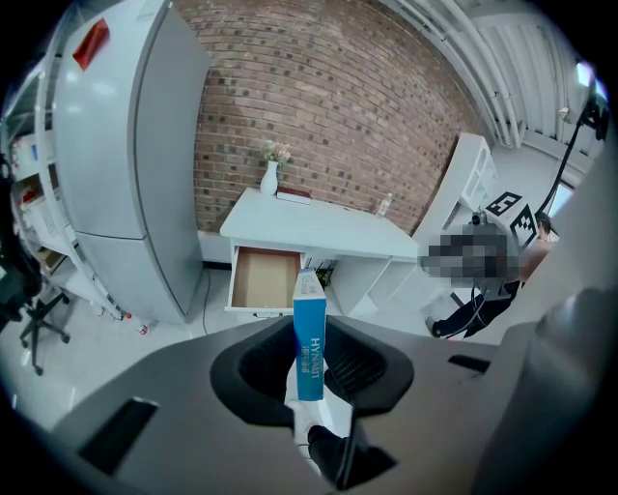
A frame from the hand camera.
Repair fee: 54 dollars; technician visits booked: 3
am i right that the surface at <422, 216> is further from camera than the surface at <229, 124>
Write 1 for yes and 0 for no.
1
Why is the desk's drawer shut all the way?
It isn't; the drawer is pulled open.
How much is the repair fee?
54 dollars
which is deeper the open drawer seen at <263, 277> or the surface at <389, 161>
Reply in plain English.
Between the open drawer seen at <263, 277> and the surface at <389, 161>, the one lying at greater depth is the surface at <389, 161>.
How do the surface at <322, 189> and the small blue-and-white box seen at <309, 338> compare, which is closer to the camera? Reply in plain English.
Comparing the surface at <322, 189> and the small blue-and-white box seen at <309, 338>, the smaller distance from the camera belongs to the small blue-and-white box seen at <309, 338>.
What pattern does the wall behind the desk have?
A brick pattern
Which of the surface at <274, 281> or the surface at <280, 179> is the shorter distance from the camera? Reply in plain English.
From the camera's viewpoint, the closer of the surface at <274, 281> and the surface at <280, 179> is the surface at <274, 281>.
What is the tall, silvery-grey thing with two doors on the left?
A refrigerator
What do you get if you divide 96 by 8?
Dividing 96 by 8 gives 12.
